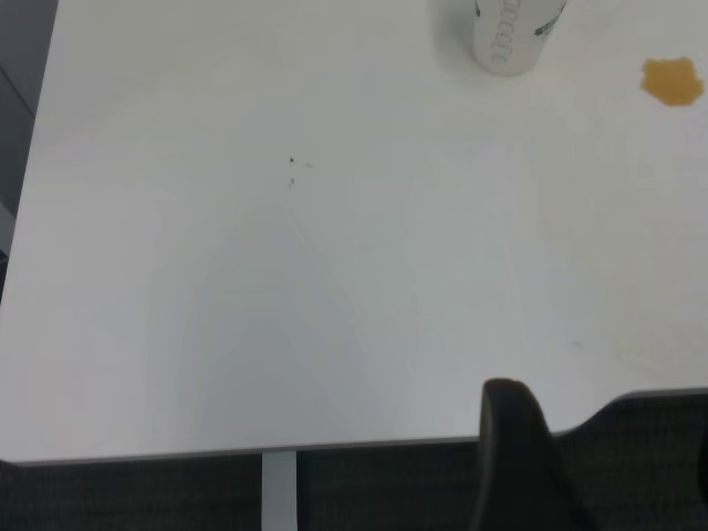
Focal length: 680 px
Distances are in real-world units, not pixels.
Query: How far is pixel column 600, row 466 to pixel column 94, row 153? Reply in plain English.
Result: Looks like 104 cm.
Query: Who's farther from the camera here, pixel column 511, row 114 or pixel column 600, row 466? Reply in plain English.
Result: Pixel column 600, row 466, it's more distant.
Query: How much distance separates the camera from pixel column 623, row 267? Reply in plain English.
Result: Around 51 cm.
Query: Could you work out the distance between pixel column 623, row 267 and pixel column 475, row 42? Reply in plain English.
Result: ~23 cm
Query: Compute the depth of pixel column 495, row 169 in camera coordinates. Reply in plain English.
Result: Roughly 55 cm from the viewpoint.
Query: What distance separates pixel column 511, row 114 from pixel column 461, row 69? Reply in plain English.
Result: I'd say 6 cm.
Query: Pixel column 94, row 153 closer than 100 cm to the lens? Write 1 for yes and 0 for no.
Result: 1
